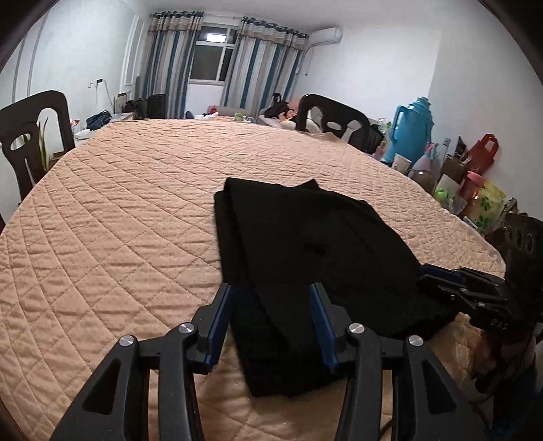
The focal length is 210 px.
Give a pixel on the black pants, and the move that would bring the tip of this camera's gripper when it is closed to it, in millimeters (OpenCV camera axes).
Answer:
(305,257), offset (28, -17, 21)

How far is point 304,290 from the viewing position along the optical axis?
0.433ft

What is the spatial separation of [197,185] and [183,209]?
0.185 ft

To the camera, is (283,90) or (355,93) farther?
(283,90)

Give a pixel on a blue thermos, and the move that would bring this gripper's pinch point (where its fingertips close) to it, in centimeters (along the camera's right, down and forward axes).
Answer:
(412,132), offset (58.0, -44.1, 48.3)

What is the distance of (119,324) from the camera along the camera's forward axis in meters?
0.099

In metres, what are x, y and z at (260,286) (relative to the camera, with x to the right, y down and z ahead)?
(-0.005, 0.033, 0.128)

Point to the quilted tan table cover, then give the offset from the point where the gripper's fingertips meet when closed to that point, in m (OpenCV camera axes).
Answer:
[118, 217], offset (-0.149, -0.051, 0.040)

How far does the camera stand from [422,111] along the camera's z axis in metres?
0.556

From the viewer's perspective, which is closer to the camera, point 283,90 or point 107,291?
point 107,291

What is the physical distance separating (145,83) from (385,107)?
413.9 centimetres

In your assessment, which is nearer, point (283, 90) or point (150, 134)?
point (150, 134)

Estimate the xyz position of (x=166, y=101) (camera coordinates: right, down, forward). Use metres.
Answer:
(-1.967, -2.549, 3.090)

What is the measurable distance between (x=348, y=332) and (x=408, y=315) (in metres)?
0.103

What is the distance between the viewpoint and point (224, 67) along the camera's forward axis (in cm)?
311.3

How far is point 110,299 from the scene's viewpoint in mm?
108

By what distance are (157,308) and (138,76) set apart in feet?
15.001

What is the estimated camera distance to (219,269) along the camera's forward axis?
0.157m

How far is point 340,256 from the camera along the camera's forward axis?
6.37 inches

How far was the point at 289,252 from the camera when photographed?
0.151 meters
